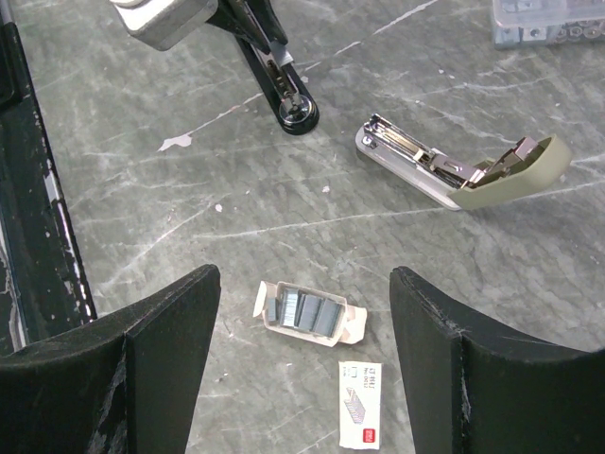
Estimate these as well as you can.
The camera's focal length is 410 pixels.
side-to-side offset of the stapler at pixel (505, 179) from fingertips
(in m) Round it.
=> right: 0.11 m
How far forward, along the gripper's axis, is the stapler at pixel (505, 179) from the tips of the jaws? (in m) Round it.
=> around 0.09 m
